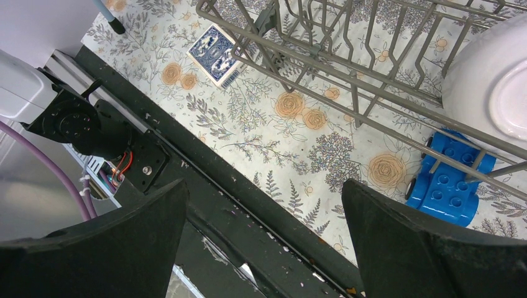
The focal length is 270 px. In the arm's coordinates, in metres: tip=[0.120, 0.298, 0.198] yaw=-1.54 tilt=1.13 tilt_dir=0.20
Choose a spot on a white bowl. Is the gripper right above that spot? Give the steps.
White bowl: pixel (485, 80)
Where the gripper would land: (322, 199)
Offset right in the image ≈ 0.139 m
Offset up in the image ≈ 0.076 m
Image right, in the arm's axes = (cos(yaw), sin(yaw)) = (cos(-1.54), sin(-1.54)) = (0.031, -1.000)
Image up, in the arm's axes = (-sin(yaw), cos(yaw)) = (1.000, 0.031)
Move = offset right * image right + offset up * image up = 0.139 * (0.031, -1.000) + 0.076 * (1.000, 0.031) = (0.080, -0.137) m
New position = tip + move = (0.120, 0.298) + (0.080, -0.137) = (0.200, 0.161) m
Length of the move = sqrt(0.080^2 + (-0.137)^2) = 0.159 m
Lined up (within 0.02 m)? 0.159 >= 0.02, so no
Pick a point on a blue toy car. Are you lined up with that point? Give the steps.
Blue toy car: pixel (442, 195)
Where the gripper would land: (322, 199)
Offset right in the image ≈ 0.117 m
Offset up in the image ≈ -0.002 m
Image right, in the arm's axes = (cos(yaw), sin(yaw)) = (cos(-1.54), sin(-1.54)) = (0.031, -1.000)
Image up, in the arm's axes = (-sin(yaw), cos(yaw)) = (1.000, 0.031)
Move = offset right * image right + offset up * image up = 0.117 * (0.031, -1.000) + (-0.002) * (1.000, 0.031) = (0.002, -0.117) m
New position = tip + move = (0.120, 0.298) + (0.002, -0.117) = (0.122, 0.181) m
Length of the move = sqrt(0.002^2 + (-0.117)^2) = 0.117 m
Lined up (within 0.02 m)? 0.117 >= 0.02, so no
